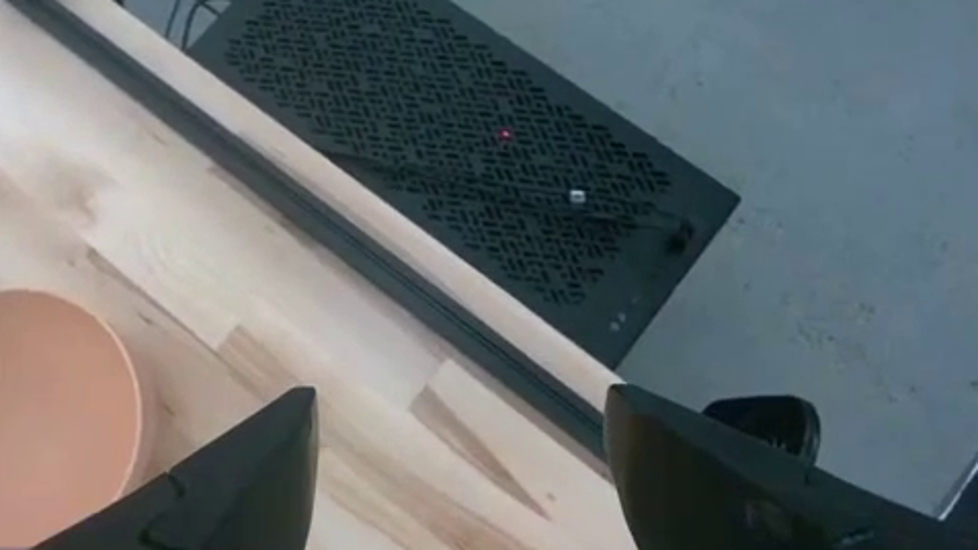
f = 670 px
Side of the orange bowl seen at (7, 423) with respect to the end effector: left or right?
left
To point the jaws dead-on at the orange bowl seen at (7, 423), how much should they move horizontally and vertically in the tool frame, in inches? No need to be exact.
left 10, down 7
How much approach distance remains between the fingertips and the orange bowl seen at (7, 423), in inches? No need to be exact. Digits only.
11
